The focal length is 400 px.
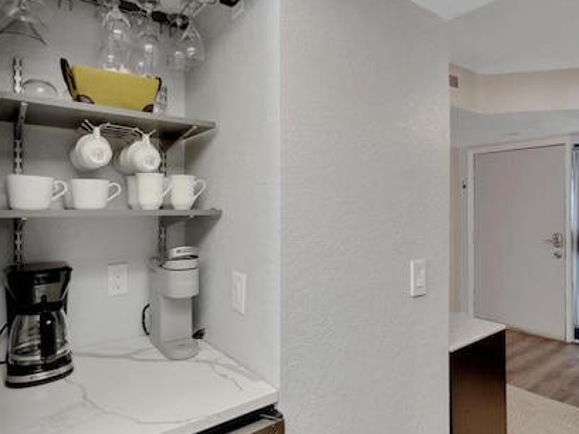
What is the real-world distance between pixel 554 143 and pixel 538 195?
1.77ft

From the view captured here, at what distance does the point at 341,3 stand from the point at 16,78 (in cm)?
104

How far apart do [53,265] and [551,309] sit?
15.1ft

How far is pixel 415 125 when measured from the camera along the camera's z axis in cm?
147

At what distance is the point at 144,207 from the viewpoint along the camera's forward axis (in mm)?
1213

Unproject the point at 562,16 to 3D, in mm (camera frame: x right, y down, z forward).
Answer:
(1375, -1016, 2015)

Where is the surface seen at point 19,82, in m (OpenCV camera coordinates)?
(-0.84, -0.42, 1.20)

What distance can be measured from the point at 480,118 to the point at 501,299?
7.61 ft

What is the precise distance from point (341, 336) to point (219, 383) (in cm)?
39

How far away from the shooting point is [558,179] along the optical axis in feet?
13.4

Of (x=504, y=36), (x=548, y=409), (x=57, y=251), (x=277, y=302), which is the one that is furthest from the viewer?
(x=548, y=409)

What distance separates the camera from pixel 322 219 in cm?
119

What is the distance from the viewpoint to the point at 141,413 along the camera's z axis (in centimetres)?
97

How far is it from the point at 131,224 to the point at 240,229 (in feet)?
1.59

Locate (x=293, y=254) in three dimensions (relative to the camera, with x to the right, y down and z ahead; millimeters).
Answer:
(8, 105, 1125)

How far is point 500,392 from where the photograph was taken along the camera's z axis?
1854 millimetres

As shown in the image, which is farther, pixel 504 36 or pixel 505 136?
pixel 505 136

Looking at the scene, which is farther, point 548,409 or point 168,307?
point 548,409

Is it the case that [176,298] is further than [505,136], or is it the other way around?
[505,136]

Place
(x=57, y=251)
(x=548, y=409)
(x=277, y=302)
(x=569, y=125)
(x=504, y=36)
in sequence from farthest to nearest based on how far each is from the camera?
(x=569, y=125) → (x=548, y=409) → (x=504, y=36) → (x=57, y=251) → (x=277, y=302)

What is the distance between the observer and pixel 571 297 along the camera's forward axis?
13.4ft

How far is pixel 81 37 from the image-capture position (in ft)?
4.35

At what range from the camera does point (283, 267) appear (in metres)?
1.11
